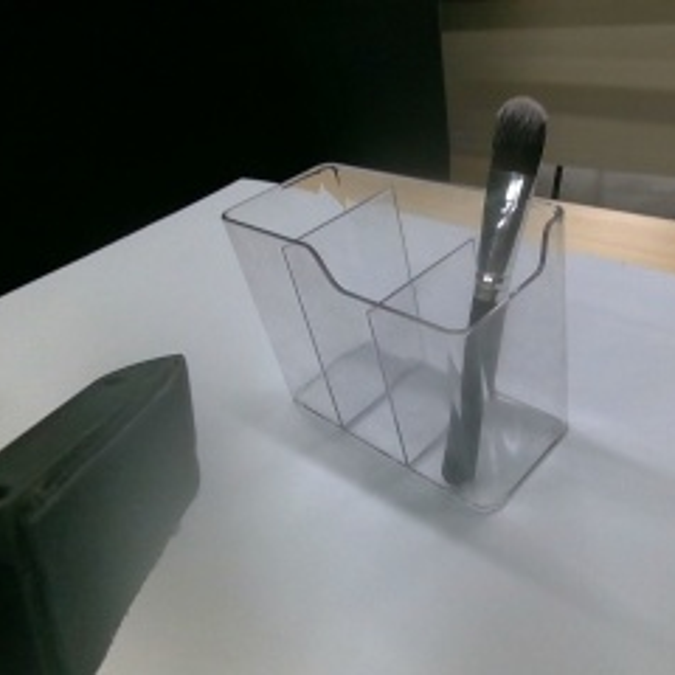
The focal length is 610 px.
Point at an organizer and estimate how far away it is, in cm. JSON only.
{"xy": [352, 237], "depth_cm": 24.7}
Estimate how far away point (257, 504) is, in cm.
25.1
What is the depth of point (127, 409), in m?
0.067
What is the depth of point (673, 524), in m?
0.214
